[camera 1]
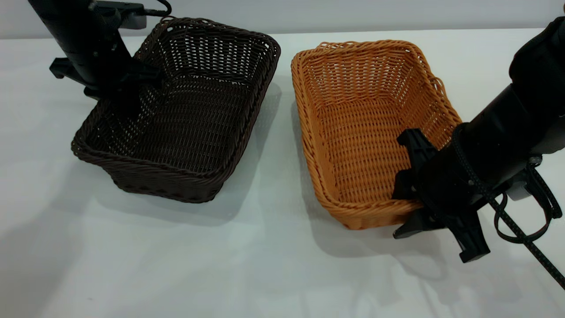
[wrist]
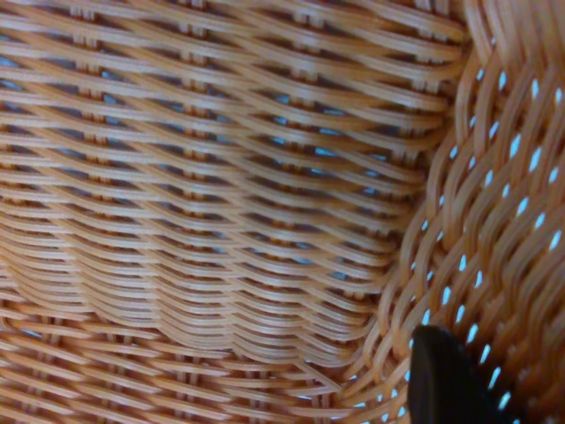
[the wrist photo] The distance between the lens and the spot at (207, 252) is 0.17 meters.
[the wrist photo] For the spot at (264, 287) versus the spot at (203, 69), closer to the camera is the spot at (203, 69).
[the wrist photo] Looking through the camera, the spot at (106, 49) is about 0.14 meters away.
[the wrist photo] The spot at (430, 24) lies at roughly 0.12 meters from the camera.
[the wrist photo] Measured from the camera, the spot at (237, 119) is 0.14 meters away.
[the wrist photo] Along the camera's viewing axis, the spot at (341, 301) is 0.17 meters out.
